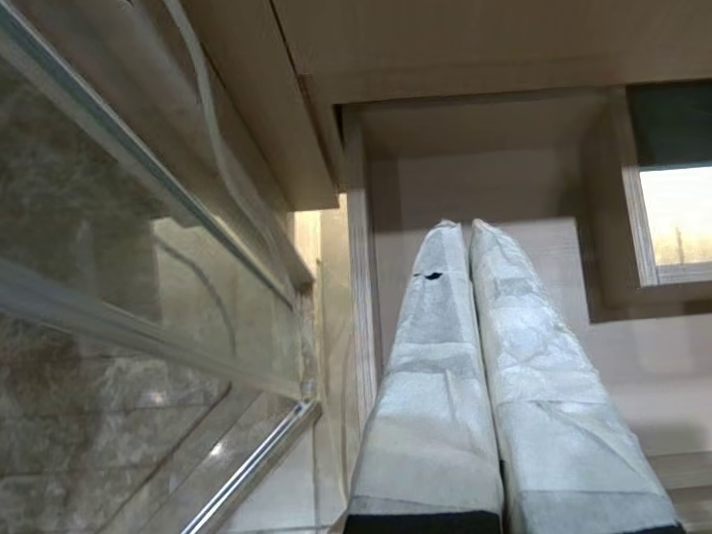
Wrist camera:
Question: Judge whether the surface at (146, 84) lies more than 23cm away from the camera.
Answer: Yes.

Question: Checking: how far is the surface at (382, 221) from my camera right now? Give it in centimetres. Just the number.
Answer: 69.2

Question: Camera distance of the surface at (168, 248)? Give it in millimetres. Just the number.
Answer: 467

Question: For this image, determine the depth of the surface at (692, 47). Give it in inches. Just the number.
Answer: 18.8

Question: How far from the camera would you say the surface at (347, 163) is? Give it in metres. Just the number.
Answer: 0.593

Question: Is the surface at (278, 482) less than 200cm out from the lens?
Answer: Yes.

